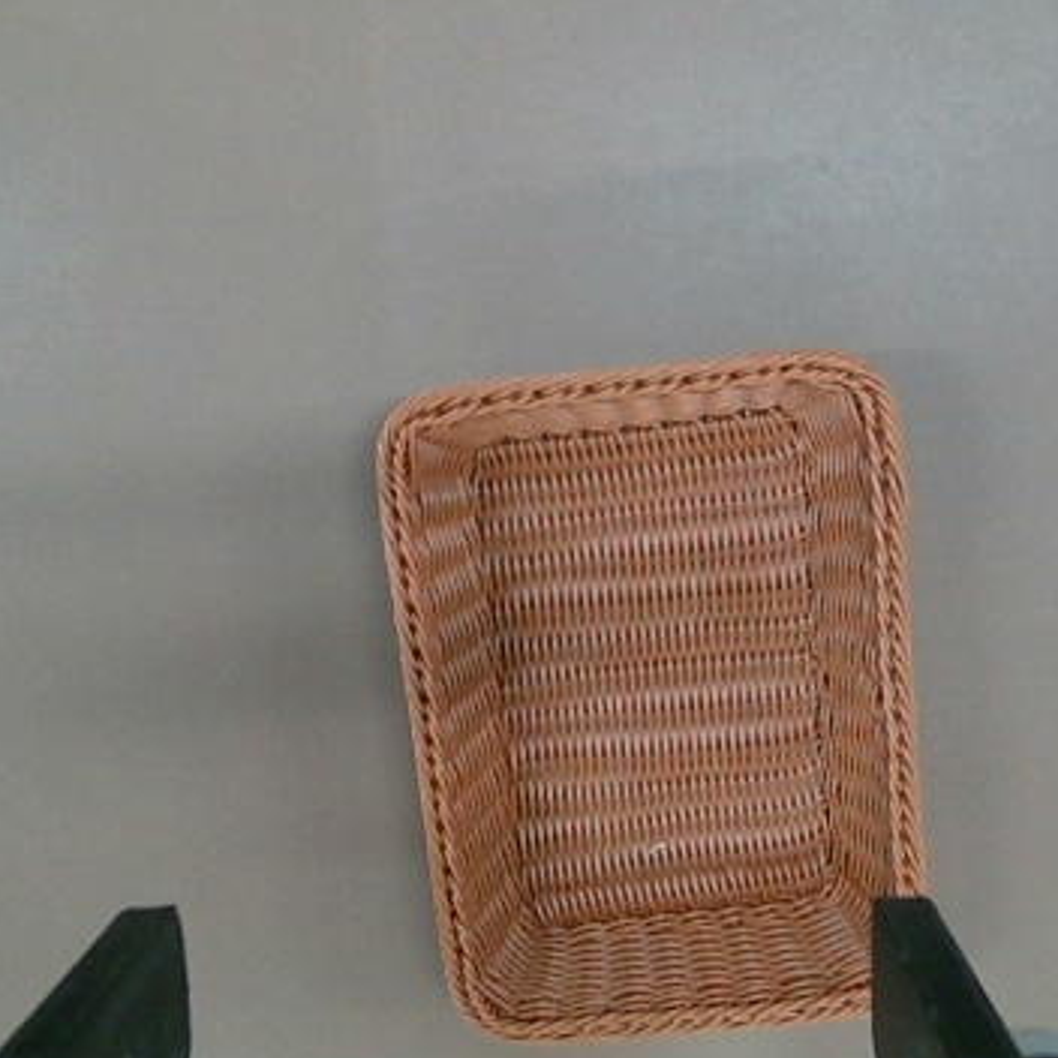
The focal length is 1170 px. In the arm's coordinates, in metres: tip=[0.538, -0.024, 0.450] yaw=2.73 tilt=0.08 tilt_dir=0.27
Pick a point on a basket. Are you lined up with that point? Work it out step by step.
Basket: pixel (650, 560)
Spot straight below the gripper: (633, 470)
Gap right in the picture ≈ 0.009 m
Gap up in the picture ≈ -0.047 m
Picture right, in the arm's axes = (cos(yaw), sin(yaw)) = (cos(2.73), sin(2.73)) = (-0.916, 0.400)
Picture up, in the arm's axes = (-sin(yaw), cos(yaw)) = (-0.400, -0.916)
Move = gap right × picture right + gap up × picture up = 0.009 × (-0.916, 0.400) + (-0.047) × (-0.400, -0.916) = (0.011, 0.047) m
Target = tip + move = (0.538, -0.024) + (0.011, 0.047) = (0.549, 0.023) m
Length of the move = √(0.011² + 0.047²) = 0.048 m
Lined up (within 0.02 m)? 0.048 ≥ 0.02, so no
